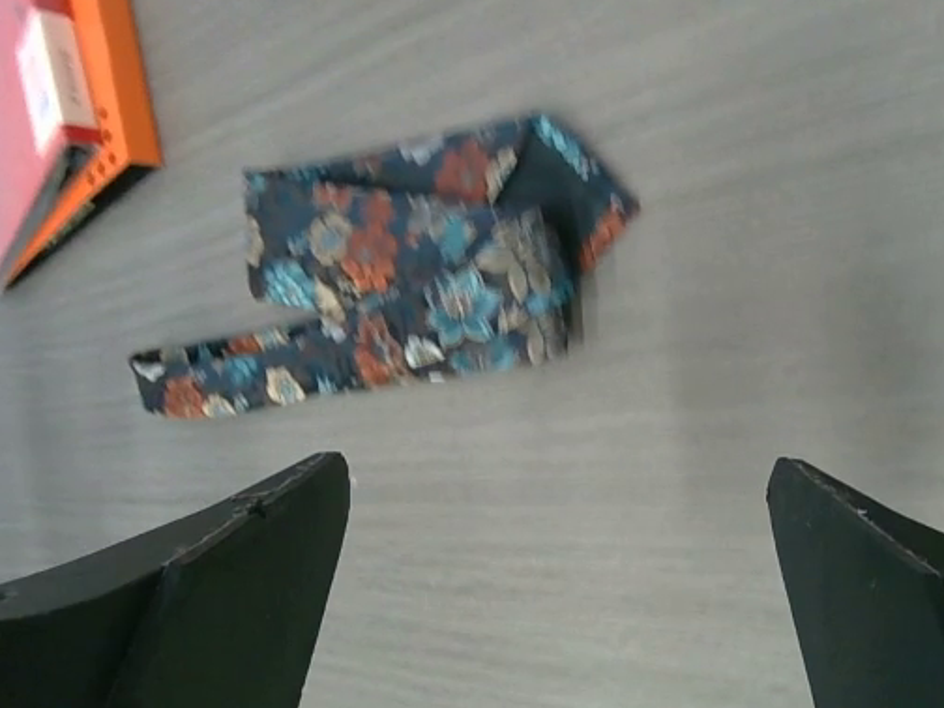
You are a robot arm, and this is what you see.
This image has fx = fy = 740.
Hey, is the hand aimed at the fabric at (439, 253) to within about 5 centimeters? (yes/no) no
How far is it, along the gripper's heading, from the fingertips to the fabric at (439, 253)? No need to be exact. around 16 centimeters
